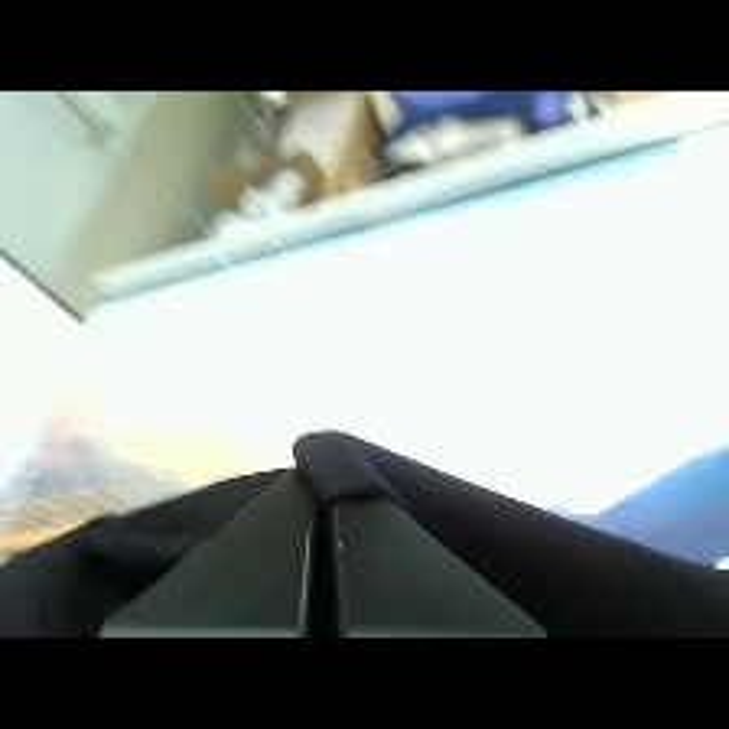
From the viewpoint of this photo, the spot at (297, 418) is 91.8 cm away.
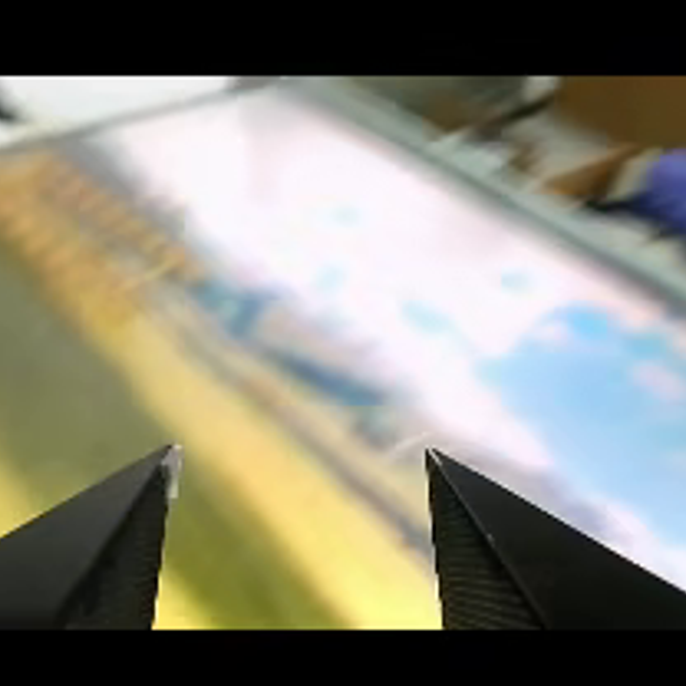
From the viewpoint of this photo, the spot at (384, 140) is 118.7 cm away.
